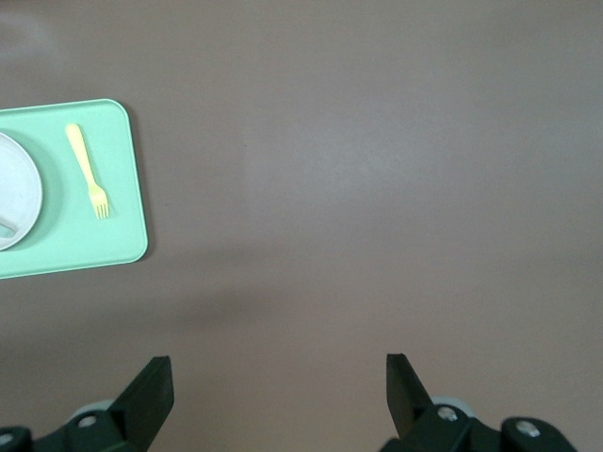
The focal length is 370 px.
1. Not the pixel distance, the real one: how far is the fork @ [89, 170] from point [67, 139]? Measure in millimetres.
60 mm.
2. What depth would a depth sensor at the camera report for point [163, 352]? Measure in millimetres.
622 mm.
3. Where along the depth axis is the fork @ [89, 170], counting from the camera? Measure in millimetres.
588 mm.
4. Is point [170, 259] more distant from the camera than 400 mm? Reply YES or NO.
YES.
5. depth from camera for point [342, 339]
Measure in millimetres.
632 mm.
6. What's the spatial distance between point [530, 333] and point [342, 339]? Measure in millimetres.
339 mm.
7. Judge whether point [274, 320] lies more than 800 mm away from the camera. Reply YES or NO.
NO.
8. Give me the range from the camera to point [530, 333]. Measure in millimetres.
646 mm.
